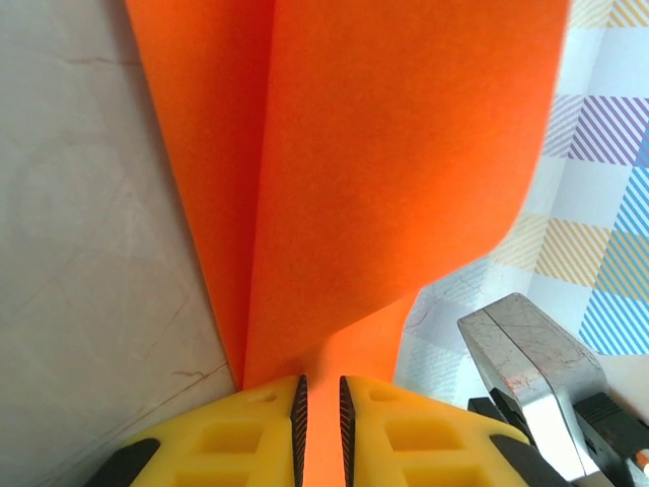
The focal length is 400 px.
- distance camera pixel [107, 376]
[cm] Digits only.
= 5.8
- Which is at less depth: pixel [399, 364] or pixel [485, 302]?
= pixel [399, 364]
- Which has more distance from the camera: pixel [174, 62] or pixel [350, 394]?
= pixel [350, 394]
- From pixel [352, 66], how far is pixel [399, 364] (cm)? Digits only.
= 13.3
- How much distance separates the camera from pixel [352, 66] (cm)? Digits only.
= 6.4
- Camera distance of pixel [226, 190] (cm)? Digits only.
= 6.4
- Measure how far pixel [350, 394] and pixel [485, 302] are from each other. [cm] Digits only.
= 25.1
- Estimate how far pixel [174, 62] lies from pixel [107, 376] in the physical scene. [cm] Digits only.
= 4.5
